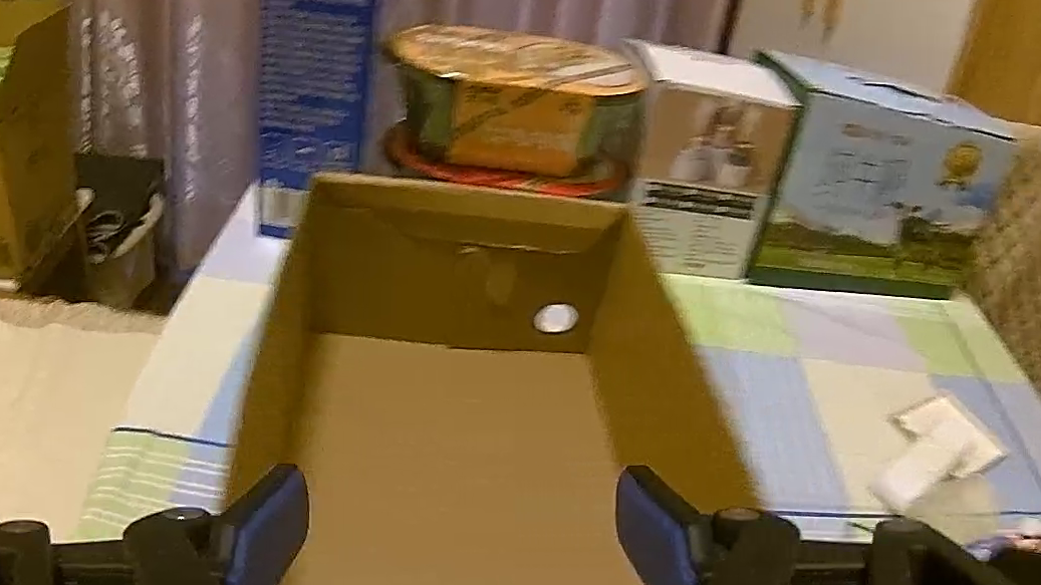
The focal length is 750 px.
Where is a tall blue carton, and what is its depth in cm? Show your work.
Position in the image: (323, 61)
Edge pixels: (260, 59), (390, 64)
Span in the image = √((390 − 260)² + (64 − 59)²) = 130 px
True span ≈ 10.1 cm
Distance from the camera = focal length × true span / span in the image = 750 × 10.1 / 130 = 58.3 cm
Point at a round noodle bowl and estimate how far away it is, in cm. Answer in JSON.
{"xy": [519, 101], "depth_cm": 54.7}
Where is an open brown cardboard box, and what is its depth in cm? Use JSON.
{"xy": [454, 424], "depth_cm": 48.3}
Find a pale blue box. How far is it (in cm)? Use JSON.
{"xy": [885, 172], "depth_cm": 61.7}
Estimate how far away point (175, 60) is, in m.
1.557
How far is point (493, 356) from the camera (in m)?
0.543
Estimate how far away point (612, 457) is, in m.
0.474
